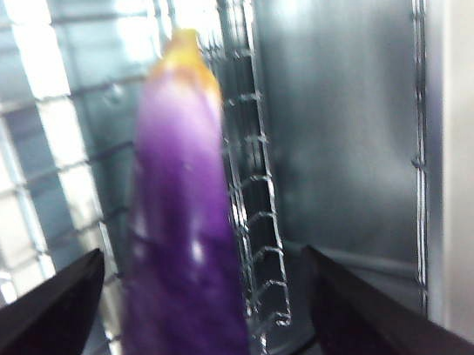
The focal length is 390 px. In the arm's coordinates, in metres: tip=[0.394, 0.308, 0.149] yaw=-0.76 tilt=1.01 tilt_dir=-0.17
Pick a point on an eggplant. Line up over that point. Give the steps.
Eggplant: at (184, 327)
Going straight down, the gripper lands at: (185, 258)
Gap right in the picture ≈ 0.003 m
Gap up in the picture ≈ -0.022 m
Picture right, in the arm's axes = (cos(yaw), sin(yaw)) = (cos(-0.76), sin(-0.76)) = (0.725, -0.689)
Picture up, in the arm's axes = (-sin(yaw), cos(yaw)) = (0.689, 0.725)
Move = gap right × picture right + gap up × picture up = 0.003 × (0.725, -0.689) + (-0.022) × (0.689, 0.725) = (-0.013, -0.018) m
Goal = tip + move = (0.394, 0.308) + (-0.013, -0.018) = (0.381, 0.290) m
Length of the move = √((-0.013)² + (-0.018)²) = 0.022 m
Lined up before moving (within 0.02 m)? 0.022 ≥ 0.02, so no
